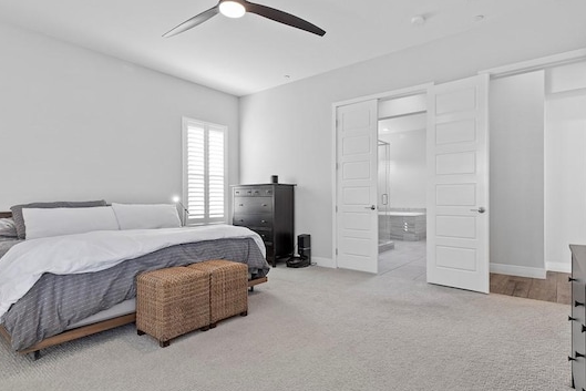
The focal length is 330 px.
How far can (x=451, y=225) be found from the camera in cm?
387

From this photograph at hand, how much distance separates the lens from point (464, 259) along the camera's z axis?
12.3 ft

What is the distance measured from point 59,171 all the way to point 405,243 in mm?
6810

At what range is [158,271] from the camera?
2719 millimetres

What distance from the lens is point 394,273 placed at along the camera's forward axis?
467 cm

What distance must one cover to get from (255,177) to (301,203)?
3.69ft

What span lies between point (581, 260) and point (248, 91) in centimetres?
550

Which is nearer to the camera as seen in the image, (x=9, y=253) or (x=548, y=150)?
(x=9, y=253)

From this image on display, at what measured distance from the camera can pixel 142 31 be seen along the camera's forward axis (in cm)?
389

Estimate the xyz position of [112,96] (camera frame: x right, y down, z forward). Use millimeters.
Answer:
(-2438, -1335, 4604)

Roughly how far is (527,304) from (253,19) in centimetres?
409

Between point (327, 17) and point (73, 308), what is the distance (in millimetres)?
3495

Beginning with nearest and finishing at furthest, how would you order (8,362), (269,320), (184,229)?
1. (8,362)
2. (269,320)
3. (184,229)

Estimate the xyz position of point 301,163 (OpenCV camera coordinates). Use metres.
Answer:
(0.15, -0.53, 5.47)

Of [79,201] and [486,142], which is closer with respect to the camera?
[486,142]

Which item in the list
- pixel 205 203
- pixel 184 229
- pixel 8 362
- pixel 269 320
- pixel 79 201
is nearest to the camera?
pixel 8 362

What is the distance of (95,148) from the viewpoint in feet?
14.6

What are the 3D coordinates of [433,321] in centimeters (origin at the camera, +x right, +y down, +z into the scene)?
(123, 110, 285)

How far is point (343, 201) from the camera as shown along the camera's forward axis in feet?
16.2

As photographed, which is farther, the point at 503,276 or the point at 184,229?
the point at 503,276

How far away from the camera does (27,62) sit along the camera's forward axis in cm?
390

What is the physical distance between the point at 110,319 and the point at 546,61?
4.69 metres

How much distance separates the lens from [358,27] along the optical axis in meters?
3.77
